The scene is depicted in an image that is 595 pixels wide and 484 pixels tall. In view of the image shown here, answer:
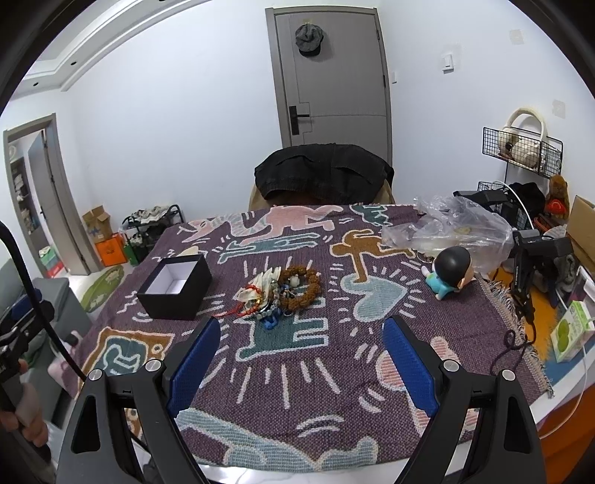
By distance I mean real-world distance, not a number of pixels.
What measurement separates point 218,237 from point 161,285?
9.08 inches

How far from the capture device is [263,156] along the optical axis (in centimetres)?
169.9

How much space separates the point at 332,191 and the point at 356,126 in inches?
46.43

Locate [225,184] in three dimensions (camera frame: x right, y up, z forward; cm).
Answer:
(-63.9, 61.0, 180.9)

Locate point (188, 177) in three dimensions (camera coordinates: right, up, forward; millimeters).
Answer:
(-985, 686, 1746)

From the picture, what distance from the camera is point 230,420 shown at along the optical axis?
205 millimetres

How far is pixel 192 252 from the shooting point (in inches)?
21.44

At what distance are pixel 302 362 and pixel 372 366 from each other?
0.089 metres

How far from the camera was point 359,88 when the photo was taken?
138.4 centimetres

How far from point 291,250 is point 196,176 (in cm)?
167.3

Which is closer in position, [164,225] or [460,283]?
[460,283]

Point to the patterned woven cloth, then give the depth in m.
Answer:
[335, 372], 0.253 m

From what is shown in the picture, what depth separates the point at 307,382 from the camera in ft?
0.810

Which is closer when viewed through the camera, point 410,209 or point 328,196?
point 410,209

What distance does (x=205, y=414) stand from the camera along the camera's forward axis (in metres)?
0.210

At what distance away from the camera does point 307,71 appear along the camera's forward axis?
1.308 metres

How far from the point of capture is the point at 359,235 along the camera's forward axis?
51.6 cm

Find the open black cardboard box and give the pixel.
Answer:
[175, 287]

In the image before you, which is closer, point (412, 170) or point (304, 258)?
point (304, 258)
